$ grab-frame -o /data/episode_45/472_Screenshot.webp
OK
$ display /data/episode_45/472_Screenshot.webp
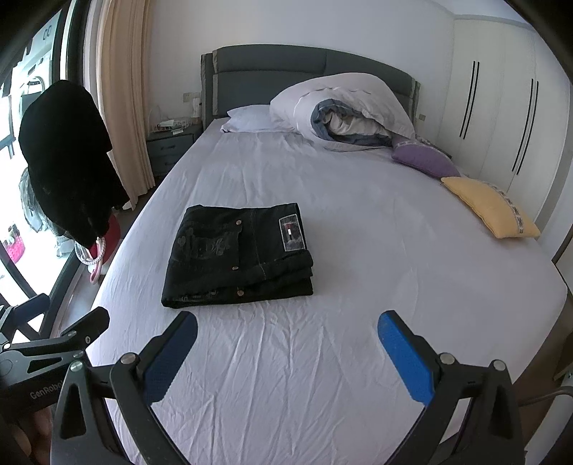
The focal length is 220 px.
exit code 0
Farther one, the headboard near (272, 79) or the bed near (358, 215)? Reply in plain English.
The headboard is the more distant one.

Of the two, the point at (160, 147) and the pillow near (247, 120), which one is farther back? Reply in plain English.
Looks like the point at (160, 147).

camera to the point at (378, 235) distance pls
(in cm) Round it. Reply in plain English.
52 cm from the camera.

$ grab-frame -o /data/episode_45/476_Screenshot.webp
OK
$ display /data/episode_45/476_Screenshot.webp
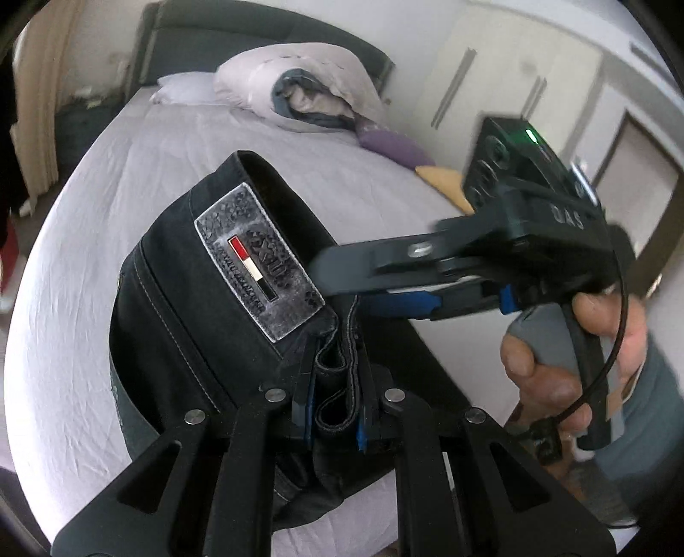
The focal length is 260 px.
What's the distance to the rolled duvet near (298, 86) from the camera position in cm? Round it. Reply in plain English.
Close to 79 cm.

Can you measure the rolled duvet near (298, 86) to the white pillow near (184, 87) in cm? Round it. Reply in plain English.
Estimated: 79 cm.

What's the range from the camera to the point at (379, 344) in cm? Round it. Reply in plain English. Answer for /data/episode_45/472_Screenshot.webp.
30 cm or so.

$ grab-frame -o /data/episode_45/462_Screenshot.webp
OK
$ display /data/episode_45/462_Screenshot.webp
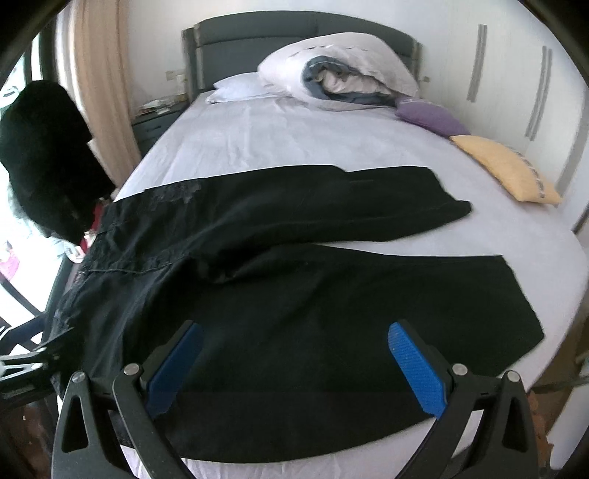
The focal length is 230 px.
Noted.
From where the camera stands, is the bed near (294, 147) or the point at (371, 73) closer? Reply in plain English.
The bed near (294, 147) is in front.

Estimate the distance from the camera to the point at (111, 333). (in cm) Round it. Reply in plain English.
Looks like 14 cm.

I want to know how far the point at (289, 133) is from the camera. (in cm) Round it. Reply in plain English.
Approximately 41 cm.

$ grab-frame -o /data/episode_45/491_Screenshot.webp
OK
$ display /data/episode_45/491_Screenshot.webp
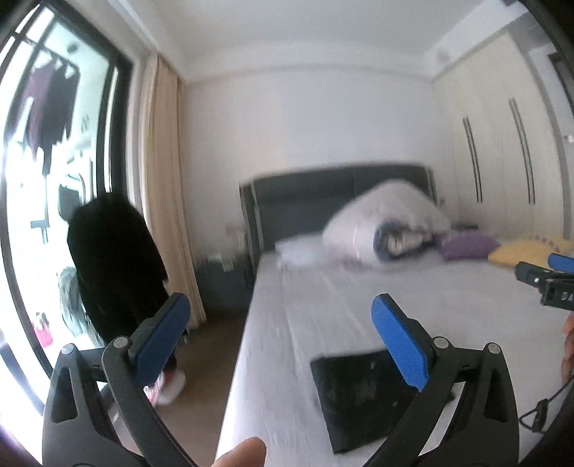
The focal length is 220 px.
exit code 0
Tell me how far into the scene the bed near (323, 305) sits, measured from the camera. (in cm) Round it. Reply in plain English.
It's roughly 79 cm from the lens.

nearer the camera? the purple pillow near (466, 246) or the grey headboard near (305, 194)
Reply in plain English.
That would be the purple pillow.

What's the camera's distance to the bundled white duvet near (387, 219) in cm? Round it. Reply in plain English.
About 101 cm from the camera.

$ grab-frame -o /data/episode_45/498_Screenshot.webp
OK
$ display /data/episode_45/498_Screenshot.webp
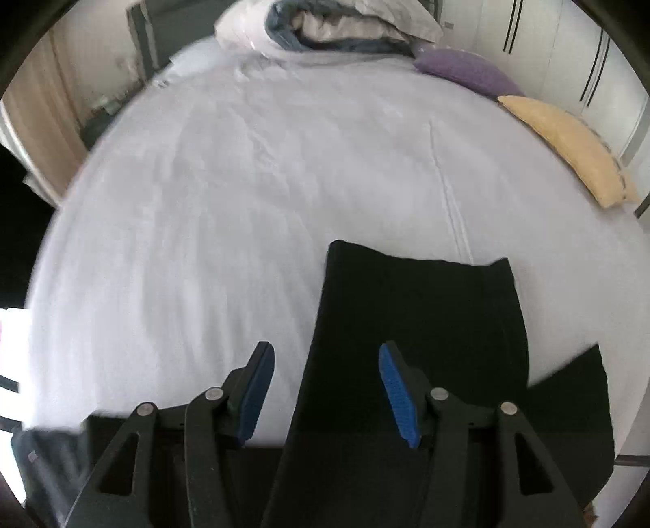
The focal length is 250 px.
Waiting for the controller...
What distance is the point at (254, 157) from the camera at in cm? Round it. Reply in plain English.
Looks like 24 cm.

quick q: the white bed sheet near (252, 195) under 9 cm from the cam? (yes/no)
no

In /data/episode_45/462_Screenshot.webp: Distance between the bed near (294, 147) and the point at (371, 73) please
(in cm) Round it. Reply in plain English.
About 88 cm, straight-line.

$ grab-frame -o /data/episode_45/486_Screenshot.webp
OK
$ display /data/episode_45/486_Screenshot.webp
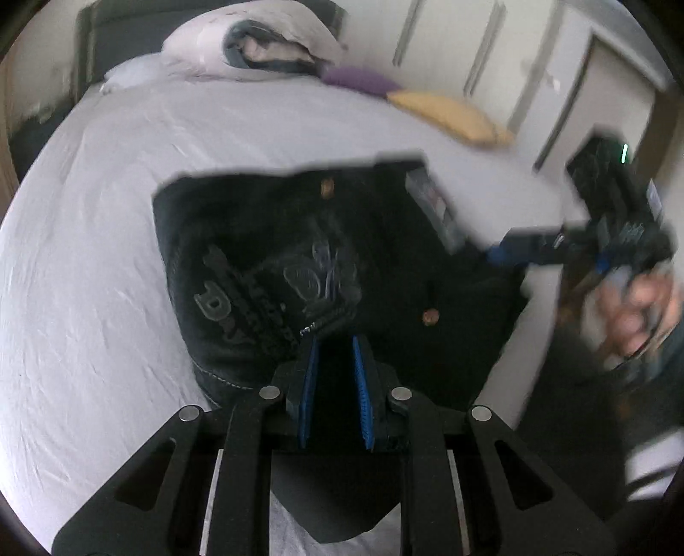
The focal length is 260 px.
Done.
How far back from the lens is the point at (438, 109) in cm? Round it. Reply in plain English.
75 cm.

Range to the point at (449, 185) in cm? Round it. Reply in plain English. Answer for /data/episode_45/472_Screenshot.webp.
It's 80 cm away.

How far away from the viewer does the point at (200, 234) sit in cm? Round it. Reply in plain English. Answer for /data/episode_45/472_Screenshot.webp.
Estimated at 39 cm.

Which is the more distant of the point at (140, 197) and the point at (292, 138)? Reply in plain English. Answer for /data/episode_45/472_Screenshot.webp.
Farther: the point at (140, 197)

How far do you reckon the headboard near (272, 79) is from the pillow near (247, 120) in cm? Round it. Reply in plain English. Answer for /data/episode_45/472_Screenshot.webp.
Around 70 cm.

